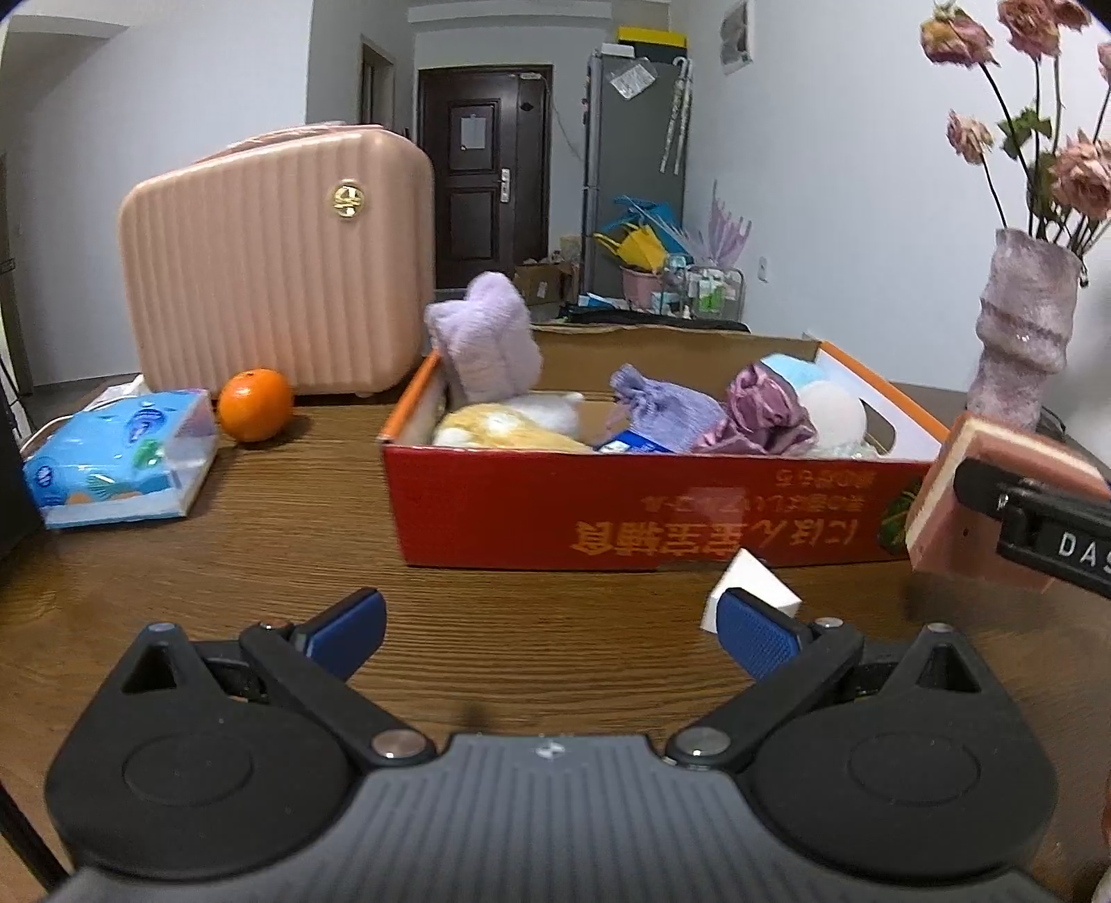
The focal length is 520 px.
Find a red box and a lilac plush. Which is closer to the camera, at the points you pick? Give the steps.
Red box: at (464, 506), depth ≈ 23.4 cm
Lilac plush: at (484, 333), depth ≈ 27.9 cm
Compare the depths: 23.4 < 27.9
Closer: red box
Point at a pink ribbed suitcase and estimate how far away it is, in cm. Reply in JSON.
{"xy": [287, 252], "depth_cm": 35.9}
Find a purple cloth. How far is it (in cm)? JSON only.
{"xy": [765, 418], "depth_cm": 25.6}
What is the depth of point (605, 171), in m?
2.554
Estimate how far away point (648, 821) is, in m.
0.046
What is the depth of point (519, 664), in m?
0.207
